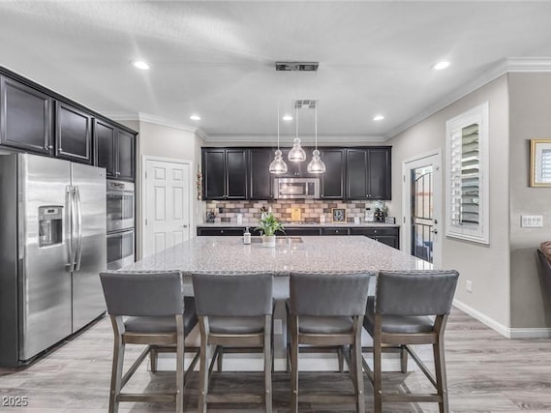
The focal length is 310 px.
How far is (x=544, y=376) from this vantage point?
2.19 m

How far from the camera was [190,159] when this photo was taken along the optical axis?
5.05 meters

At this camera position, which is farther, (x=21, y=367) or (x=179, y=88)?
(x=179, y=88)

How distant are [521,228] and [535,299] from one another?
675 mm

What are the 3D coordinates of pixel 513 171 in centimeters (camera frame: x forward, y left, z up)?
(279, -220, 32)

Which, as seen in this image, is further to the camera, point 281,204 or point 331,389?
point 281,204

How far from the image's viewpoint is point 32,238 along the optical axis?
7.96 ft

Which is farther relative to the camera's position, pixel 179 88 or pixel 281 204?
pixel 281 204

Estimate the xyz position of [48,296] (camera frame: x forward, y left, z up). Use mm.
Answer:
(2591, 1870, -745)

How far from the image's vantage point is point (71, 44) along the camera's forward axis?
98.3 inches

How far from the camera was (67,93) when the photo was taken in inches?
140

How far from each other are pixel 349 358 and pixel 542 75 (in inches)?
120

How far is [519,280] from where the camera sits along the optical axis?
9.18 ft

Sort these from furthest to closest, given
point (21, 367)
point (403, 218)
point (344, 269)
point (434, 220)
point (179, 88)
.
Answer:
point (403, 218) → point (434, 220) → point (179, 88) → point (21, 367) → point (344, 269)

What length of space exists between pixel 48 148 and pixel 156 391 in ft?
7.36

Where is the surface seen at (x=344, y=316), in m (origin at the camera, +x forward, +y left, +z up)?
(1.76, -0.40, -0.63)

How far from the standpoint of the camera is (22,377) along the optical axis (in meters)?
2.30

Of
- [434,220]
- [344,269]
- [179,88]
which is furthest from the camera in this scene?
[434,220]

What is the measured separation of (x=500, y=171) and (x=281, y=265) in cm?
240

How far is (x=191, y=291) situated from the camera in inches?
90.5

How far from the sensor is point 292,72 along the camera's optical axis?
2929mm

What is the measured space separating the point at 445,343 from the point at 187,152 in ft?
14.1

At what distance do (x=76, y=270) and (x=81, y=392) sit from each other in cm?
116
